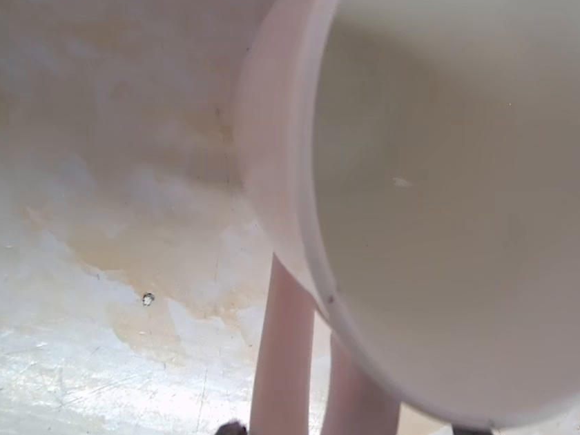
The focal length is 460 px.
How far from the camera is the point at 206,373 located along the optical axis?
163 mm

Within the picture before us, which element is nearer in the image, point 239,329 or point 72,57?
point 72,57

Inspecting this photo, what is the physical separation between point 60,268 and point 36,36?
2.40 inches

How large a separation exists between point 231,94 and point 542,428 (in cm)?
20.2

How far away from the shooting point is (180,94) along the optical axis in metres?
0.144

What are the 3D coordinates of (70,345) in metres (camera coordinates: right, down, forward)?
(-0.064, 0.035, 0.150)

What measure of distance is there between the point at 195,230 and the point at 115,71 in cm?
5.0

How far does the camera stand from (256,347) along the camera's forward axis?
166 mm

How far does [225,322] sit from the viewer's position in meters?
0.162

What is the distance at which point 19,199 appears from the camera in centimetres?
13.9

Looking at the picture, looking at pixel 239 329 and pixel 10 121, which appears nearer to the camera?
pixel 10 121

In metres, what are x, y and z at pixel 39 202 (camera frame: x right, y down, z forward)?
(-0.069, -0.005, 0.140)

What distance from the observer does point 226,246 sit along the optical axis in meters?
0.157

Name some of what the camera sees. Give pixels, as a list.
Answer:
- pale pink mug (503, 117)

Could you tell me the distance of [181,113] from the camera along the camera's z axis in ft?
0.476

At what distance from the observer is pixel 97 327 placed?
0.496 ft

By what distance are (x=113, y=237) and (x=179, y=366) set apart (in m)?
0.045
